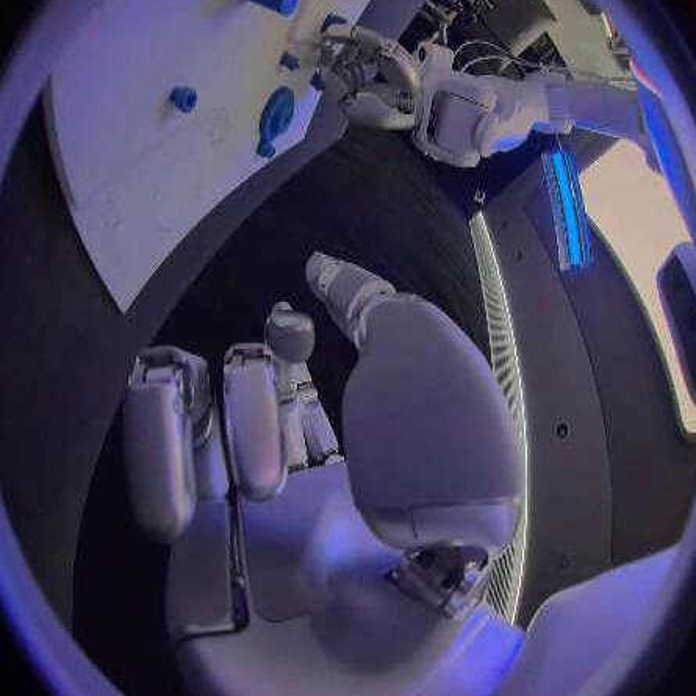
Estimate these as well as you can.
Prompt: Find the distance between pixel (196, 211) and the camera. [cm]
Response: 18.4 centimeters

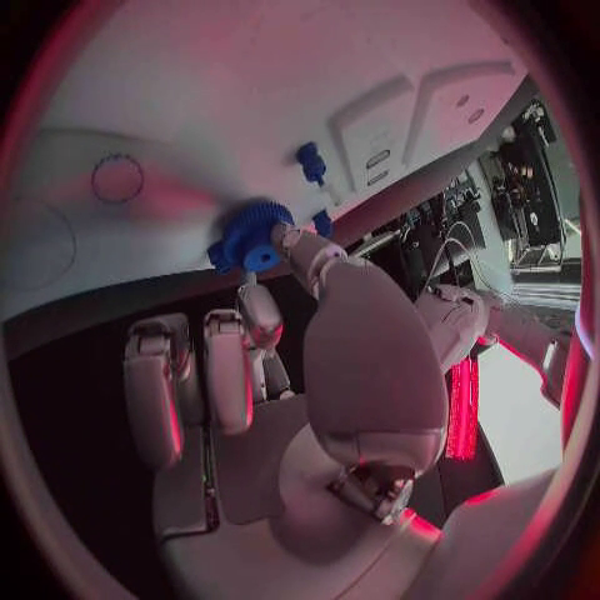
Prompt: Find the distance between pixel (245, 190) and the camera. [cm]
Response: 10.3 centimeters

